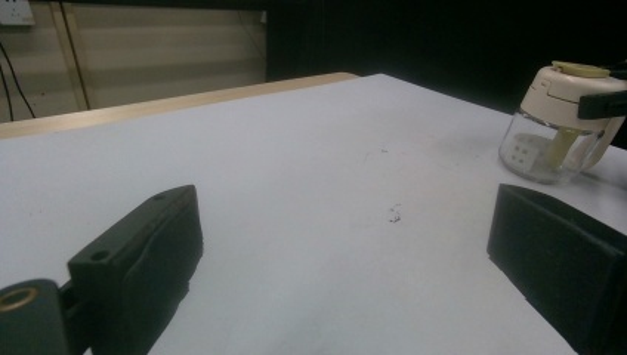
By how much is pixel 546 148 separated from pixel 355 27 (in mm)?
841

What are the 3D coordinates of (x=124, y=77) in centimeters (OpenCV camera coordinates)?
(-82.2, -43.6, 138.8)

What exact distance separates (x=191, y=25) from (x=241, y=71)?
0.374 meters

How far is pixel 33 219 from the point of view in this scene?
0.227 m

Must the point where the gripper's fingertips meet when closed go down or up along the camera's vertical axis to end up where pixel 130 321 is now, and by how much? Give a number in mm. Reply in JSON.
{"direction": "down", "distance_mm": 19}

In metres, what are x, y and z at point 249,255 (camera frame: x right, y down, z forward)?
(-0.045, 0.054, 0.224)

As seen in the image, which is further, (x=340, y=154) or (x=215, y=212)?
(x=340, y=154)

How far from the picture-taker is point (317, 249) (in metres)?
0.236

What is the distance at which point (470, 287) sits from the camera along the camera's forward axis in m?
0.221

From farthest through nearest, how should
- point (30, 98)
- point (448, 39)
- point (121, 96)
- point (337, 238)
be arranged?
point (121, 96)
point (30, 98)
point (448, 39)
point (337, 238)

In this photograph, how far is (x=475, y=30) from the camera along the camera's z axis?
0.701 meters

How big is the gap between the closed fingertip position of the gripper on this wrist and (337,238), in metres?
0.140

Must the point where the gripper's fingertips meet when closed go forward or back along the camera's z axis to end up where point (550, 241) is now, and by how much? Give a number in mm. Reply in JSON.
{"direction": "back", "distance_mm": 41}

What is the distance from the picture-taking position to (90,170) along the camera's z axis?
0.285 meters

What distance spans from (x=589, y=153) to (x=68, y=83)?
1.581 metres

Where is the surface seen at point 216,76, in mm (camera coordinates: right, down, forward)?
(-517, -542, 1708)

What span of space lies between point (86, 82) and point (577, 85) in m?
1.562

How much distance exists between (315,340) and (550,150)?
32.8 cm

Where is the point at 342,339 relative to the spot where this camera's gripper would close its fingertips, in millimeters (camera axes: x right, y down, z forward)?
(6, 83, 65)

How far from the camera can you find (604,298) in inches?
2.40

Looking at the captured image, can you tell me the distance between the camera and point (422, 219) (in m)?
0.281

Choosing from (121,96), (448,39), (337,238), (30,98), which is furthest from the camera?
(121,96)

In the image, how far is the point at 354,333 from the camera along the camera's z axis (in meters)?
0.182

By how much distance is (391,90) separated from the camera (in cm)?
61.5

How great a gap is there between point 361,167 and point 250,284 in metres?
0.188

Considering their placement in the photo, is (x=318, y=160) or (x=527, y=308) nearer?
(x=527, y=308)
